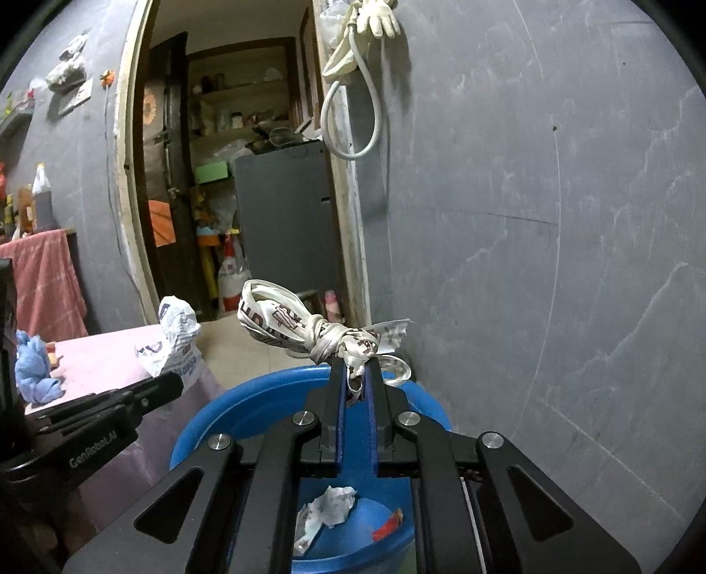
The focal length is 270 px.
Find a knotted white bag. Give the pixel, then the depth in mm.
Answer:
(308, 329), 136 mm

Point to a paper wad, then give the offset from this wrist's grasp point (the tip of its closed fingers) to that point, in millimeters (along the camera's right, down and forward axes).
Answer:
(326, 507), offset (-39, 303, 204)

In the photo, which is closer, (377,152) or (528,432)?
(528,432)

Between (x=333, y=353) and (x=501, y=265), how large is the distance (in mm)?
415

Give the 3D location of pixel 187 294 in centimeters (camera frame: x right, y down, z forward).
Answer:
(-100.1, -0.1, 144.9)

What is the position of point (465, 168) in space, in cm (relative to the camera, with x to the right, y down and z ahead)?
(22.3, -24.3, 45.3)

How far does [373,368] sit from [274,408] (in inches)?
10.47

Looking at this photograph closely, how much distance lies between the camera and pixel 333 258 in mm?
1238

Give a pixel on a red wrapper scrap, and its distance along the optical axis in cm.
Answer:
(388, 523), 29.7 cm

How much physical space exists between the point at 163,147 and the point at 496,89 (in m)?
1.668

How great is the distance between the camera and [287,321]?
0.457 feet

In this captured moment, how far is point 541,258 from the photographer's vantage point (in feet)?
1.115

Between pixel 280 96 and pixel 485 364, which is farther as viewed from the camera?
pixel 280 96

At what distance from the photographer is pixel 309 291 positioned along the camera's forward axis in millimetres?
1131

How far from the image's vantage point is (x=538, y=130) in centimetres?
26.8

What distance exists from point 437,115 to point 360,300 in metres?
0.633

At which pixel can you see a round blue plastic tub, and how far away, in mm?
[247,405], 301 mm

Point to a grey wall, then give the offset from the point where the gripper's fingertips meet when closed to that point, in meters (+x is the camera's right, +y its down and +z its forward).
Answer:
[551,264], offset (0.298, -0.081, 0.194)

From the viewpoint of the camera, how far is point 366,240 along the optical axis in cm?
85.7

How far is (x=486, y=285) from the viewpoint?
482mm

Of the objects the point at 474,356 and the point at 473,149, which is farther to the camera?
the point at 474,356

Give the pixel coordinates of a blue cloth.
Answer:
(37,368)

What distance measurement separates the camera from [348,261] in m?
0.896
